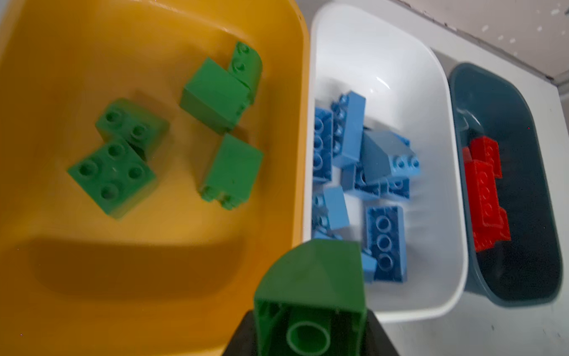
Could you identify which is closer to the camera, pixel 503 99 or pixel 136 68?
pixel 136 68

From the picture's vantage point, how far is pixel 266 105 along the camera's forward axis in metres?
0.25

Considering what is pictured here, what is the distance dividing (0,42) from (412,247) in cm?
32.8

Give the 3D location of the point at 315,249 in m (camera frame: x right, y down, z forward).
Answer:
(0.011, 0.023, 0.100)

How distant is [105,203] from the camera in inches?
6.53

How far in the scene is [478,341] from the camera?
0.32 metres

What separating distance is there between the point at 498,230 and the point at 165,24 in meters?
0.37

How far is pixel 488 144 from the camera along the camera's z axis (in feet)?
1.19

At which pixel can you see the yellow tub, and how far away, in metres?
(103, 25), 0.217 metres

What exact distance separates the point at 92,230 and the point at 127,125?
0.07 metres

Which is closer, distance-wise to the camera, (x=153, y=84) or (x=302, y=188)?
(x=302, y=188)

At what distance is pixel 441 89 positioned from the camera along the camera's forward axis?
27.8cm

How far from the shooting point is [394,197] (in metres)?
0.28

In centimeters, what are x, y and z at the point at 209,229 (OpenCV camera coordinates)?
(-5.6, 3.6, 22.1)

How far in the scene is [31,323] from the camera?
0.512 feet

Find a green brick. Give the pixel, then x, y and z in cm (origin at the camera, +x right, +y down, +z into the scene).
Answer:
(310,285), at (0.8, 2.9, 8.4)

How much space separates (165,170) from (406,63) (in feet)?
0.85

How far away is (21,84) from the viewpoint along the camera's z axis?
15.8 centimetres
